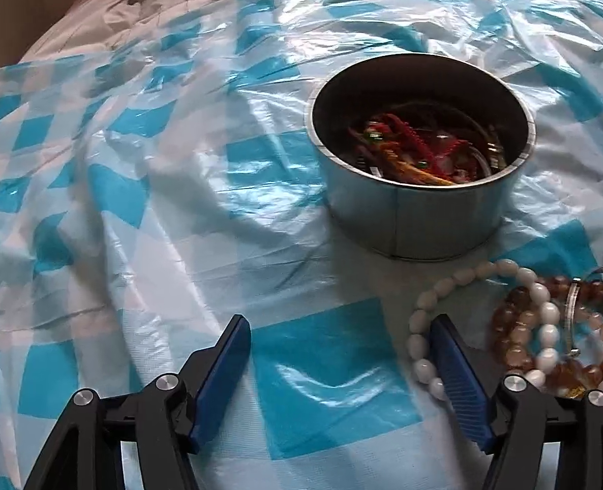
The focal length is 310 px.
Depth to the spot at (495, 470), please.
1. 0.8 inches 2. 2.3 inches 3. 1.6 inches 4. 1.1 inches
3.
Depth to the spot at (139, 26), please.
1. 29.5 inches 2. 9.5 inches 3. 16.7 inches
3.
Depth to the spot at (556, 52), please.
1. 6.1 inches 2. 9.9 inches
1.
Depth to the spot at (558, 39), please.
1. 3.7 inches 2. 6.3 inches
2.
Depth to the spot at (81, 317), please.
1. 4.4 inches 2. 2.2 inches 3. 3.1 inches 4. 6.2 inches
4.
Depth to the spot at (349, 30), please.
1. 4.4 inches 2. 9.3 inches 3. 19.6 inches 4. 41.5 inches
2.
